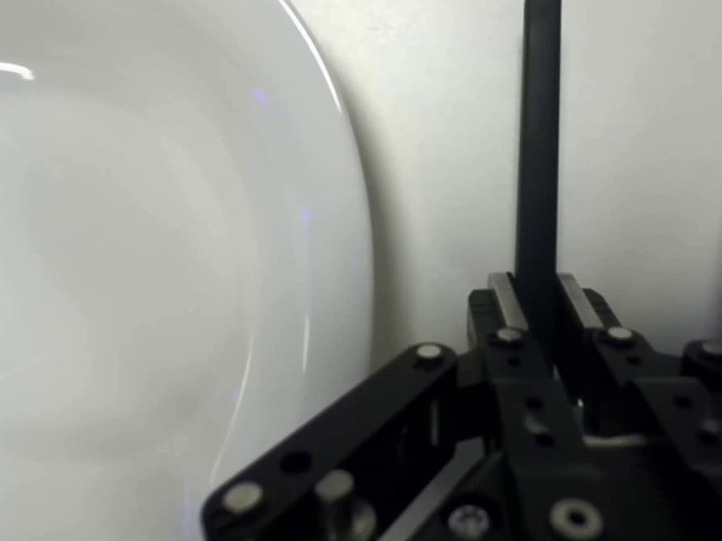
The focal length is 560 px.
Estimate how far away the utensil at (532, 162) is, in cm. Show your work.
True size ≈ 1.2 cm
Edge pixels: (517, 162), (558, 163)
Apparent size = √((558 - 517)² + (163 - 162)²) = 41 px
Depth = focal length · true size / apparent size = 560 · 1.2 / 41 = 16.4 cm
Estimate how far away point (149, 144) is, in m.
0.171
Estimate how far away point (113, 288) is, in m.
0.178
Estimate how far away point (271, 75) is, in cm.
15.1
